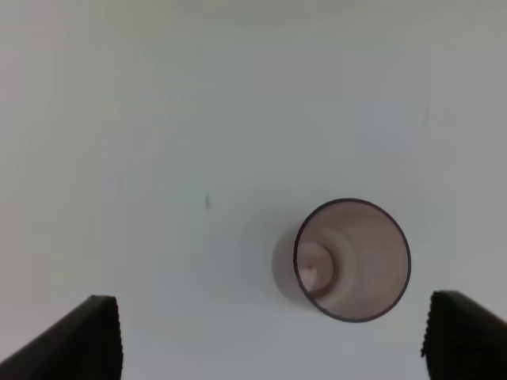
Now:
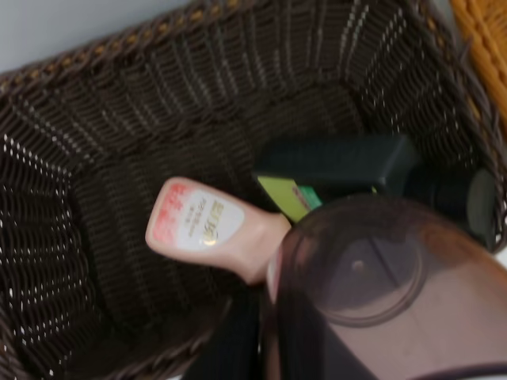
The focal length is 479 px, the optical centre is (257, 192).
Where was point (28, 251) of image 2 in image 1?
out of view
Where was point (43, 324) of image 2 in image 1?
out of view
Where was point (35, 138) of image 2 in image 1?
out of view
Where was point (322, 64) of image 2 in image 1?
out of view
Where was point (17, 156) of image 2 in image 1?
out of view
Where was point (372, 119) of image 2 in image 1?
out of view
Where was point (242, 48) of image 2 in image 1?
out of view
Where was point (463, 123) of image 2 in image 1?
out of view
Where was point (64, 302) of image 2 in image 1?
out of view
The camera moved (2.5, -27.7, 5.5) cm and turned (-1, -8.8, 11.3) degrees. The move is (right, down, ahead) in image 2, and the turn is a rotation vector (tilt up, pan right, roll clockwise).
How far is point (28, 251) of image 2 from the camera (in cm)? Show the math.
Same point in image 1: out of view, so can't triangulate
Depth by eye ≈ 29.3 cm
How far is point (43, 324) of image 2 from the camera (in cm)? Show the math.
Same point in image 1: out of view, so can't triangulate
Depth by eye ≈ 27.9 cm
